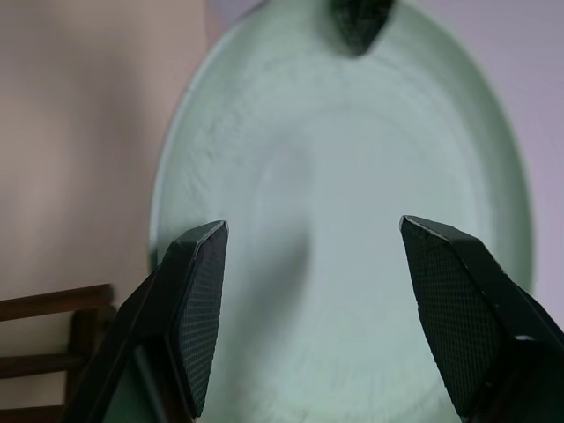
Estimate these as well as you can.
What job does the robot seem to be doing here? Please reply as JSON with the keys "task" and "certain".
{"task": "possibly handling a pale green plate near a dark slatted rack", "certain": false}
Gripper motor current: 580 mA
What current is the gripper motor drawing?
The gripper motor is drawing 580 mA.
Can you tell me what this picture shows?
A pale green plate-like object sits between two black gripper fingers, with dark brown wooden-looking bars at the lower left and a blurry dark object at the top.
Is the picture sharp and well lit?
It is rather soft and blurry, with dim, muted lighting.
Can you see whether the surface at column 452, row 104 or the rack rail at column 53, row 304 is farther from the camera?
surface at column 452, row 104
Let me know the depth of the surface at column 252, row 335. In inches, please.
4.7
